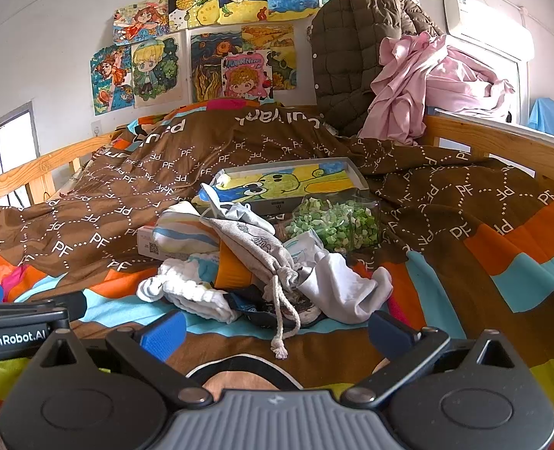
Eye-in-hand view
From where the picture was taken, the bed at pixel (466, 284) is about two hundred sixty-five millimetres away.
In the depth comparison of the flat picture box at pixel (285, 185) and the grey garment at pixel (347, 287), the closer one is the grey garment.
From where the picture was taken, the white sock at pixel (193, 294) is about three hundred four millimetres away.
The distance between the camera and point (301, 147) comes out to eight hundred sixty millimetres.
From the viewpoint of this photo, the grey drawstring pouch at pixel (257, 245) is three hundred twenty-one millimetres away.
